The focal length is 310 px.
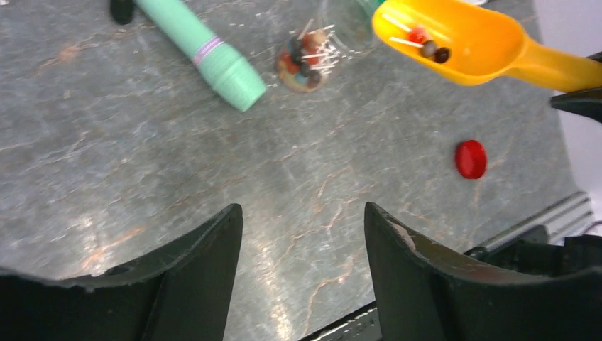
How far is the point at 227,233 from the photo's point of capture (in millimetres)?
119

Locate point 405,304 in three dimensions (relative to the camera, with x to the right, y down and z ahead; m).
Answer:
(0.029, 0.039, 0.089)

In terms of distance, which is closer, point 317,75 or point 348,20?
point 348,20

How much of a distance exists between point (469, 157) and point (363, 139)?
0.675 feet

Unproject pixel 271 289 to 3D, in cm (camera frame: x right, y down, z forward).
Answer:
(-3.7, 12.7, 33.0)

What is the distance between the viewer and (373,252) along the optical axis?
12.7 cm

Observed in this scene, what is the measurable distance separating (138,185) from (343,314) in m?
0.269

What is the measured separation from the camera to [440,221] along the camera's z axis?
456mm

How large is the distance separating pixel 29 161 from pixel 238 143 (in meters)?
0.175

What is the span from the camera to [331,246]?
0.369 meters

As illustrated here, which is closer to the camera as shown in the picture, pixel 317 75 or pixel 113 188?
pixel 113 188

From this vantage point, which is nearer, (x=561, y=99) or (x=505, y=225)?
(x=561, y=99)

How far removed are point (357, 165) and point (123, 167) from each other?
0.262 metres

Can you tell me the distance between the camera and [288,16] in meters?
0.372

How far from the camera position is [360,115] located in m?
0.407

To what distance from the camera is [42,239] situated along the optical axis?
24.8 cm

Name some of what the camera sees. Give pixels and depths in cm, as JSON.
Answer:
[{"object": "jar", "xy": [349, 36], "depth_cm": 27.0}]

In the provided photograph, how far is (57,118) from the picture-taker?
0.259m
